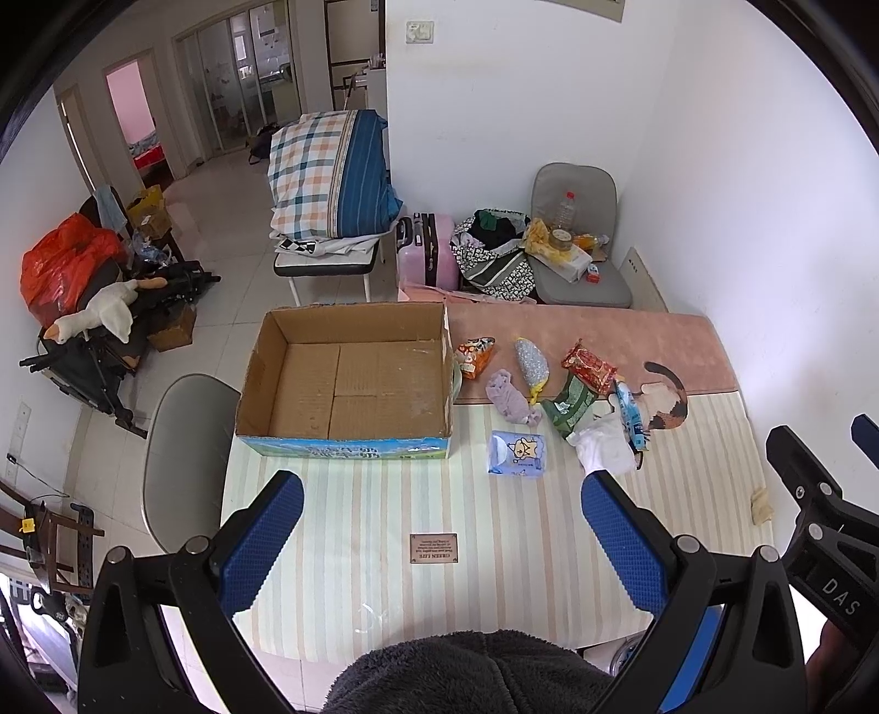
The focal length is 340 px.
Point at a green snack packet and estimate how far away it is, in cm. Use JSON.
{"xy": [568, 404], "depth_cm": 57.2}
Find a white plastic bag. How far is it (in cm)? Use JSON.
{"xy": [601, 450], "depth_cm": 51.0}
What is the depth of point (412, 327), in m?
0.636
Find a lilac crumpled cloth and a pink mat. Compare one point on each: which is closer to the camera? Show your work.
Lilac crumpled cloth: pixel (508, 397), depth ≈ 57.4 cm
Pink mat: pixel (605, 334), depth ≈ 70.4 cm
Compare the depths: 57.4 < 70.4
Answer: lilac crumpled cloth
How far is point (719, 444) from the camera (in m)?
0.558
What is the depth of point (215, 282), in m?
1.744
